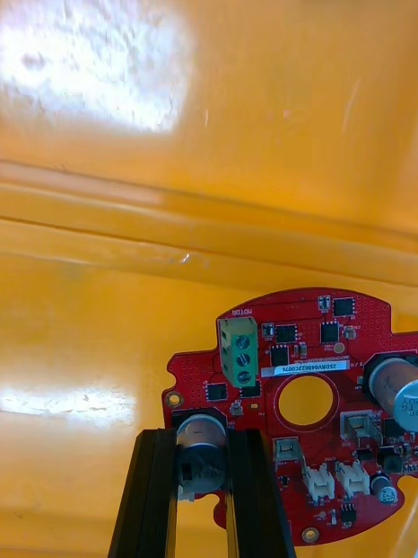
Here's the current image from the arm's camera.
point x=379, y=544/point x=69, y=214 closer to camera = point x=69, y=214
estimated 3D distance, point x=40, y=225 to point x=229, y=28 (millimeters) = 146
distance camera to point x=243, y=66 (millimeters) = 195
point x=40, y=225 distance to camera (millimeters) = 152
